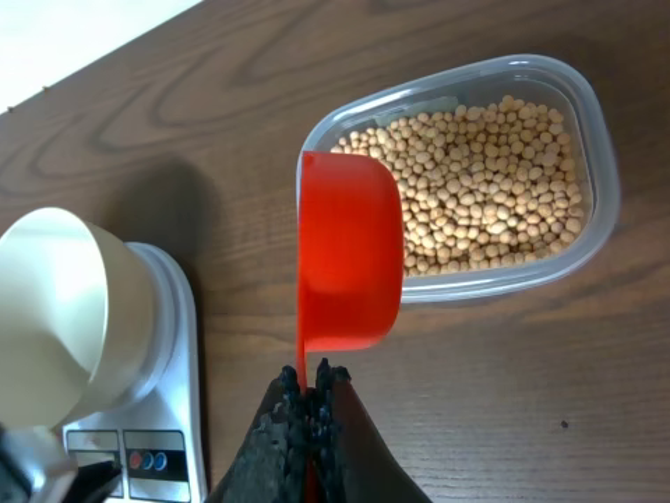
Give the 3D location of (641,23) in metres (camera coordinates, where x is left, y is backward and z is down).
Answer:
(-0.183, -0.285, -0.137)

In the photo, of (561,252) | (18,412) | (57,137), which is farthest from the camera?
(57,137)

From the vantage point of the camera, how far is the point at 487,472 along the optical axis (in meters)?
0.27

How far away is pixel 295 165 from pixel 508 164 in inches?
6.76

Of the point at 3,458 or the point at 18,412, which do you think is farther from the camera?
the point at 18,412

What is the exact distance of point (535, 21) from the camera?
310 mm

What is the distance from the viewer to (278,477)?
61 millimetres

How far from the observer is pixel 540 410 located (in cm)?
26.9

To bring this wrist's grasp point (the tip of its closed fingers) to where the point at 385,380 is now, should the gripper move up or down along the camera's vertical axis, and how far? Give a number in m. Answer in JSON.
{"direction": "down", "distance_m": 0.052}

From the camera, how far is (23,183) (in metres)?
0.52

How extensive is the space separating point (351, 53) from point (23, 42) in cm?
36.7

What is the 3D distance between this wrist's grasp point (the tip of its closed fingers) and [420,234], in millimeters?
178

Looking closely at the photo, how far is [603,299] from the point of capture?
0.27 meters

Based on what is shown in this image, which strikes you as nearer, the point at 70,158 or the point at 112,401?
the point at 112,401

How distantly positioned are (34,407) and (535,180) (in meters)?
0.38

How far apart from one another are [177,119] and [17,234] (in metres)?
0.18

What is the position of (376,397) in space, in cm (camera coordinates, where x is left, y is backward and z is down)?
(-2.7, -30.8, 9.8)

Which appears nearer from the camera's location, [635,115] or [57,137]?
[635,115]

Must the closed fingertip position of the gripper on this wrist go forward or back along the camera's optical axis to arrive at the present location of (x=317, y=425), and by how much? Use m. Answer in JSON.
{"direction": "back", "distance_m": 0.018}

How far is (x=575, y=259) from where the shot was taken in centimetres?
21.2

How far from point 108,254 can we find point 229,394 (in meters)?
0.14

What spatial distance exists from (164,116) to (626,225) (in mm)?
393

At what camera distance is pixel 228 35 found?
16.56 inches

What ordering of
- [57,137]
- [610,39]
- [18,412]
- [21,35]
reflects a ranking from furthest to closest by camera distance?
[57,137], [21,35], [18,412], [610,39]

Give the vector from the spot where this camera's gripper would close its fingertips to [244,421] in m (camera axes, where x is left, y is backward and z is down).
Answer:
(0.061, -0.250, 0.096)

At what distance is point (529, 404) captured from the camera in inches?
10.71

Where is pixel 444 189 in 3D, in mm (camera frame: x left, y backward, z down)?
(-60, -258, -35)
